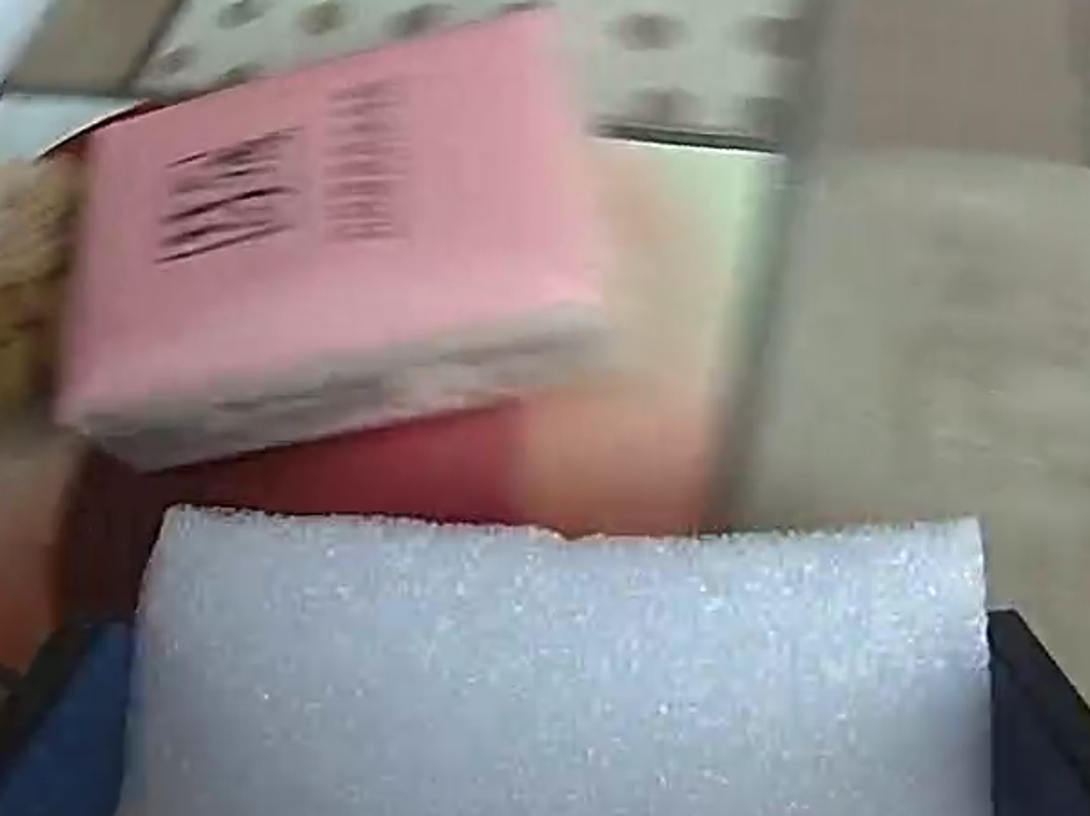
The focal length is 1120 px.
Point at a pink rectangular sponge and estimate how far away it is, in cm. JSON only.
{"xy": [338, 251], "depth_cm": 13.4}
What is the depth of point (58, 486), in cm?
15.7
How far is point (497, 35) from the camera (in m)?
0.148
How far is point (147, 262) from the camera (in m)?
0.140
